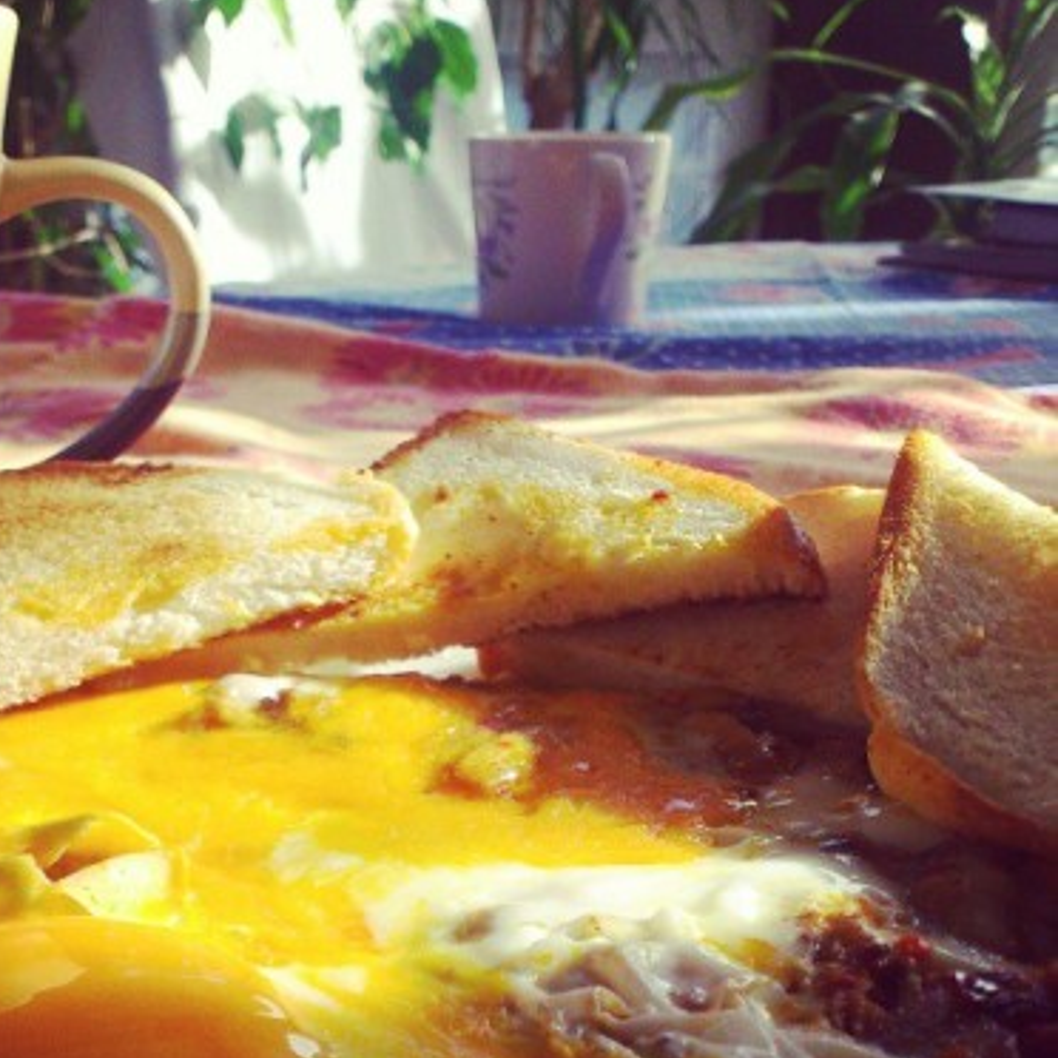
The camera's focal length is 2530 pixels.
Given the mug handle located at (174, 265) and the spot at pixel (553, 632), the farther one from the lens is the mug handle located at (174, 265).
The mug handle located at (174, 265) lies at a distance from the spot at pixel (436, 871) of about 17.4 cm.
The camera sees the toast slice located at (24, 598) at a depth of 42.6 cm.
